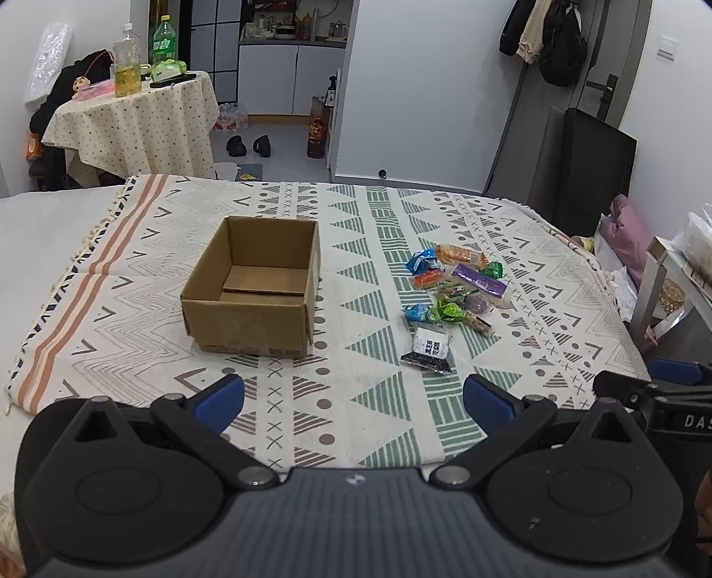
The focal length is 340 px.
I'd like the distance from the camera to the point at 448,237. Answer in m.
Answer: roughly 0.713 meters
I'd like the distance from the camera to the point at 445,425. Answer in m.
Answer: roughly 0.382 meters
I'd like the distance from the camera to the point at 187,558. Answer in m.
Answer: roughly 0.034 meters
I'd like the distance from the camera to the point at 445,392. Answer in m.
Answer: roughly 0.422 meters
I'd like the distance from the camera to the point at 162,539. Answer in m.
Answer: roughly 0.036 meters
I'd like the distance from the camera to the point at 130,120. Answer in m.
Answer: roughly 0.680 meters
